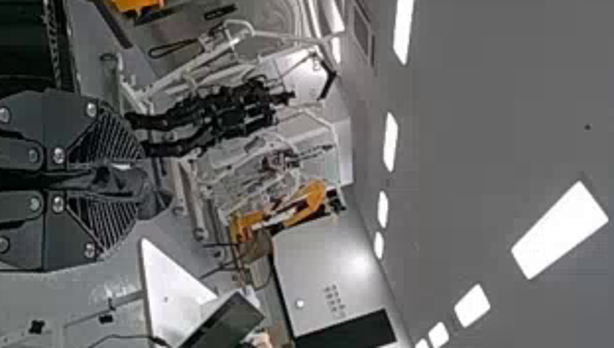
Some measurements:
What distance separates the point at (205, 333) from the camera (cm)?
About 109.1 centimeters

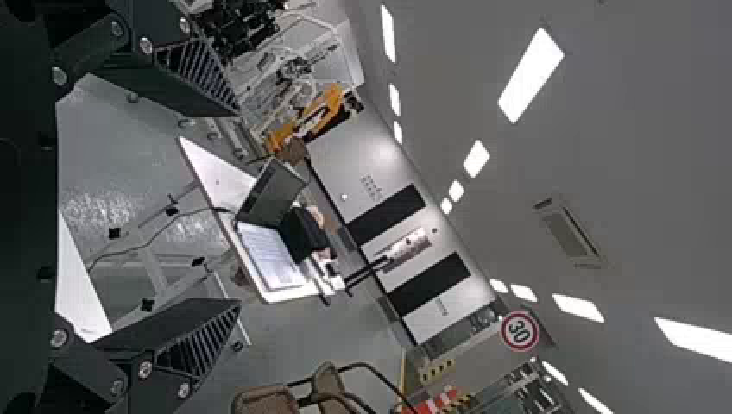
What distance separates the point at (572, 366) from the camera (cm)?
About 703.3 centimeters

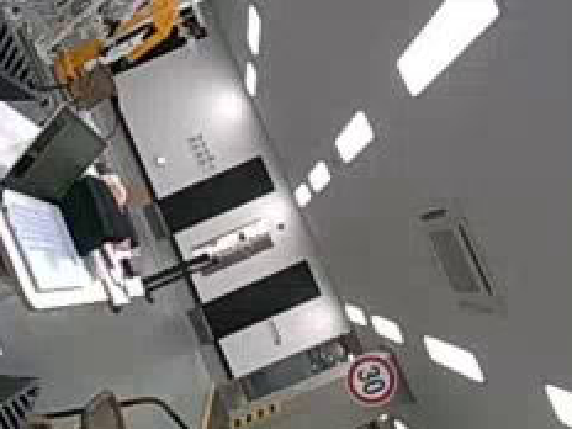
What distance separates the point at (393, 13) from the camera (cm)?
About 383.0 centimeters

